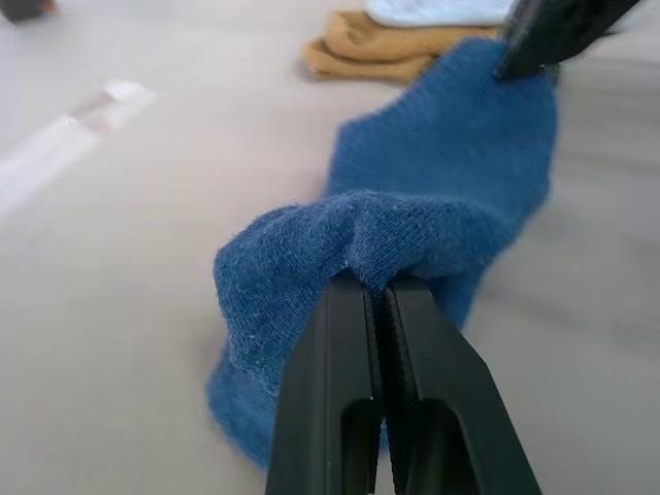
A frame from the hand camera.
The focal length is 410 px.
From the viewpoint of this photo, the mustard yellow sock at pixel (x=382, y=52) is 10.2 inches away.
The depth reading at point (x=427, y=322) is 2.8 inches.
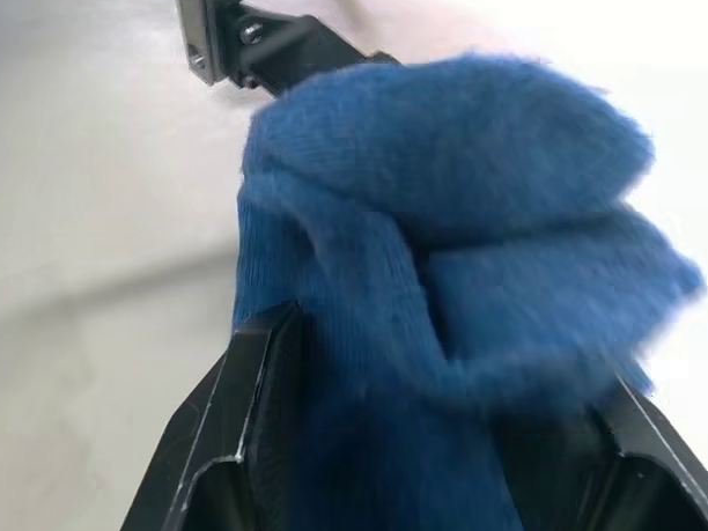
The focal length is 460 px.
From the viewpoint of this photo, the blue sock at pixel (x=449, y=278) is 2.8 inches away.
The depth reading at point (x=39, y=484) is 3.9 inches.
